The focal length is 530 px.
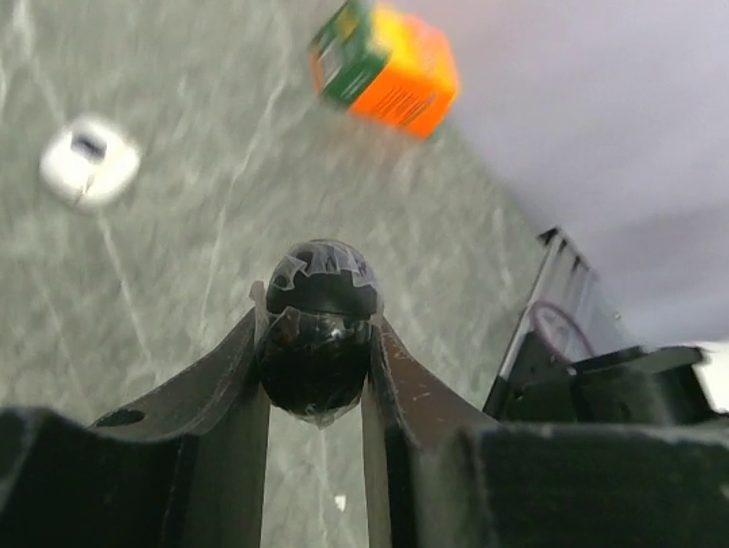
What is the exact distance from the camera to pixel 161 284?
1.029 ft

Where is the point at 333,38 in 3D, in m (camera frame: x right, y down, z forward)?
(-0.028, -0.214, 0.473)

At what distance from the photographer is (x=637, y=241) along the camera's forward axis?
64.5 cm

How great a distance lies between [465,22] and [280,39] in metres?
0.236

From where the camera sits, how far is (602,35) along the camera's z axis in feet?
1.781

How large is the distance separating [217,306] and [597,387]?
28.2cm

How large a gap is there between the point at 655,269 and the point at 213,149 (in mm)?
546

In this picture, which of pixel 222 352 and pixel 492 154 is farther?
pixel 492 154

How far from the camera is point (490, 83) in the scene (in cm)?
62.0

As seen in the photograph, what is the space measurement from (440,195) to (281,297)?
444 mm

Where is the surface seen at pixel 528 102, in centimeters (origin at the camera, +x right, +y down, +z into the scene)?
(18.9, -19.9, 61.3)

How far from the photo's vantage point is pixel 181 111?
0.372 m

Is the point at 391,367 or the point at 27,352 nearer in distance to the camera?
the point at 391,367

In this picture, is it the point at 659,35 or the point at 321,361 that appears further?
the point at 659,35

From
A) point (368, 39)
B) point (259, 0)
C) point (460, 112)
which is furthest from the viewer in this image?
point (460, 112)

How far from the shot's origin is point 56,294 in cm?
27.3

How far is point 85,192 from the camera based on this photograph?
0.941 ft

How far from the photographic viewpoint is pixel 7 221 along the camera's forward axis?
0.270 m

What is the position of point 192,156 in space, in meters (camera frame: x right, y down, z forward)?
(-0.120, -0.082, 0.364)

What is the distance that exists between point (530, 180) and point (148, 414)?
0.647 metres

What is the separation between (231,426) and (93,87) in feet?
1.080

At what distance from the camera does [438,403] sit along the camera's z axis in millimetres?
85

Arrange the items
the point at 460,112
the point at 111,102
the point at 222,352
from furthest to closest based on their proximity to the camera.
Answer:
the point at 460,112 > the point at 111,102 > the point at 222,352
